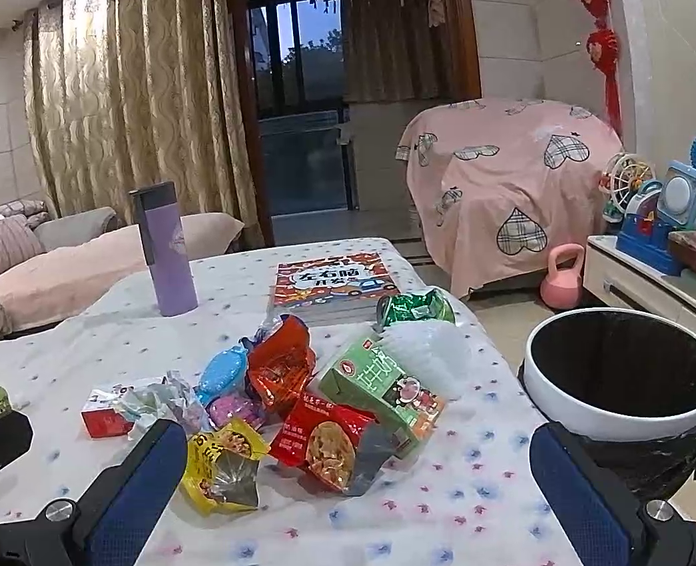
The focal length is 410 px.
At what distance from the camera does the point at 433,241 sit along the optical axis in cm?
170.4

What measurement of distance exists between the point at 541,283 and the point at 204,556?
1.620 metres

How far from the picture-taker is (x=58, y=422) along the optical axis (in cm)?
33.8

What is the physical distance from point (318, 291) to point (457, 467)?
318 mm

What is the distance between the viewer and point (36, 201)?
7.345 feet

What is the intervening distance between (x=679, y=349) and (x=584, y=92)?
1910 mm

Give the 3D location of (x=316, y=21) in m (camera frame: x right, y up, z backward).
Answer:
(-0.303, 2.459, -3.288)

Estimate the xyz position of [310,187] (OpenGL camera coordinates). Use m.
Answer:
(-0.355, 0.906, -3.827)

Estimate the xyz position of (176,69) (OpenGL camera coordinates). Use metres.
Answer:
(-1.029, 1.292, -2.067)

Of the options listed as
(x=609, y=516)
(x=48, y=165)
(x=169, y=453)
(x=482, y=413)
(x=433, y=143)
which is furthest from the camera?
(x=48, y=165)

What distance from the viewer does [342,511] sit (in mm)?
237

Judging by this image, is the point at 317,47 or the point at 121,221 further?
the point at 317,47

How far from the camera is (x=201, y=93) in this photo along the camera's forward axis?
6.947 feet

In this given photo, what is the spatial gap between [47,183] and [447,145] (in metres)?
2.585

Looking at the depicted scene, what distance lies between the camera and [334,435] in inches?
9.97

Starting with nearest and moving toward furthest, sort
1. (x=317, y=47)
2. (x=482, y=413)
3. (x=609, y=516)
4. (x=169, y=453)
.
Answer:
(x=609, y=516) → (x=169, y=453) → (x=482, y=413) → (x=317, y=47)

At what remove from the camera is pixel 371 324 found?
0.489m

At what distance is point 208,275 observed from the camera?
731 millimetres

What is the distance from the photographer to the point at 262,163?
246.5cm

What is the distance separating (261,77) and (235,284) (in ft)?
11.516

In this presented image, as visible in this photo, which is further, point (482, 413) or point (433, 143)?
point (433, 143)

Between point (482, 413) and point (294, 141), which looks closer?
point (482, 413)

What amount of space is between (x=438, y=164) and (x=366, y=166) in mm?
1846
